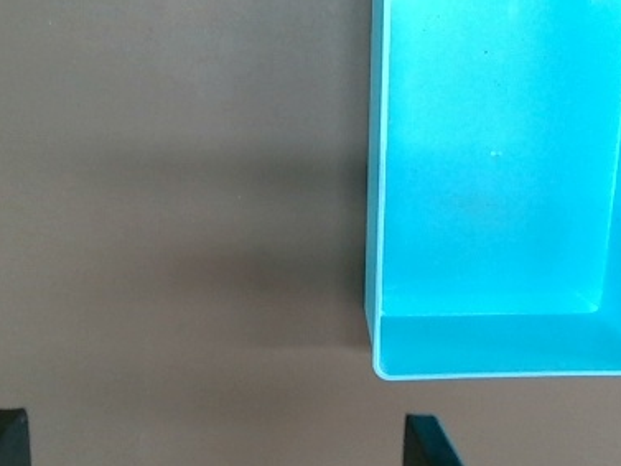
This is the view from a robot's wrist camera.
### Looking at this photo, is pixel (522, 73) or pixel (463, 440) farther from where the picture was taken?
pixel (463, 440)

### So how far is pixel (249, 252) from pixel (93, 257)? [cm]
14.0

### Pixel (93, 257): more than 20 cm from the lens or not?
Yes

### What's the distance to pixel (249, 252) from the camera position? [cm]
57.0

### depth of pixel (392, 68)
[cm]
53.5

